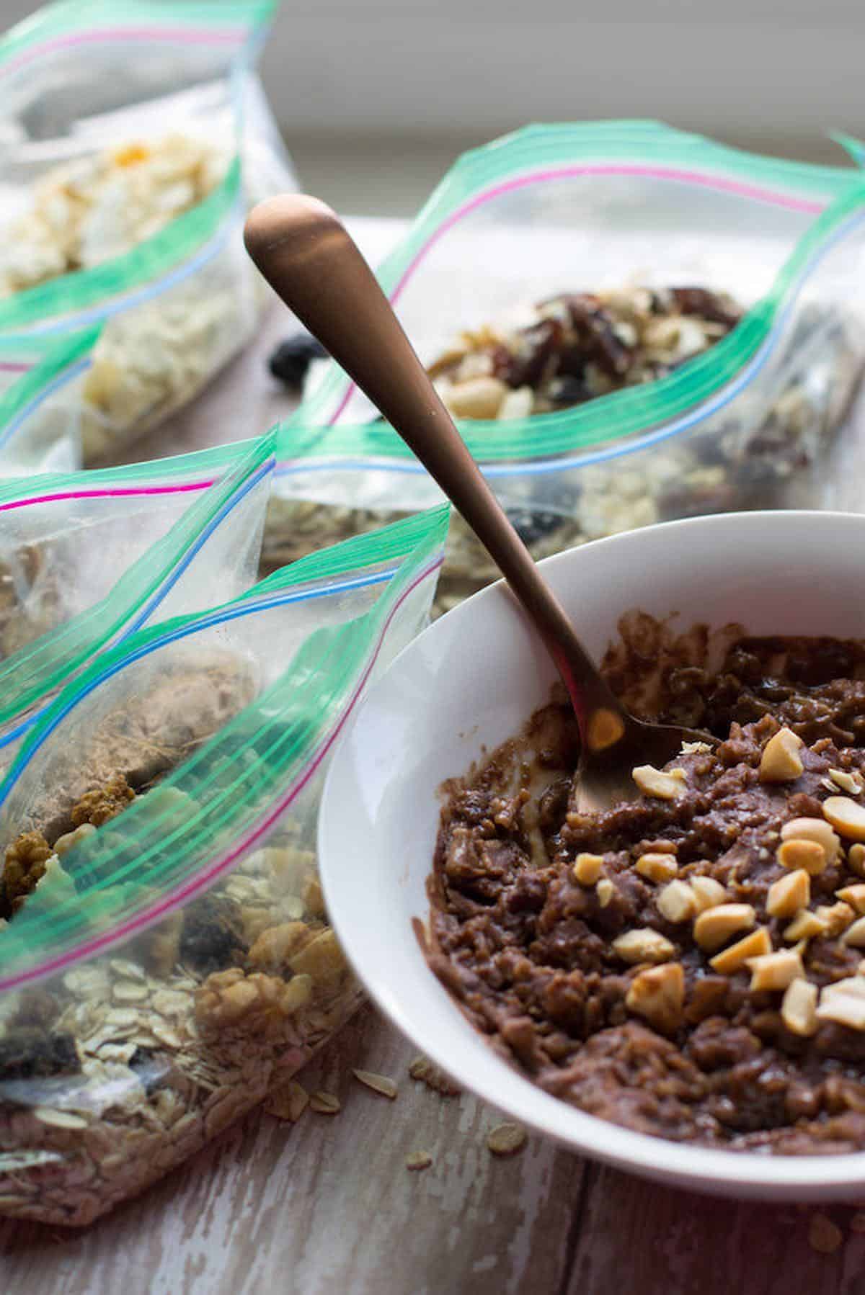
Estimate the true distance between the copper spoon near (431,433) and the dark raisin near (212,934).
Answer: 11.1cm
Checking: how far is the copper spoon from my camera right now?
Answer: 42.5cm
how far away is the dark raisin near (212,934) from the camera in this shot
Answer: 40.6cm
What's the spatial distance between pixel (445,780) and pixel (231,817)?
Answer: 4.6cm
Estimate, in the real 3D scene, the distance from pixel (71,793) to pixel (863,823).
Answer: 16.3cm
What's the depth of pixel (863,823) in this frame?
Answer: 39.2cm
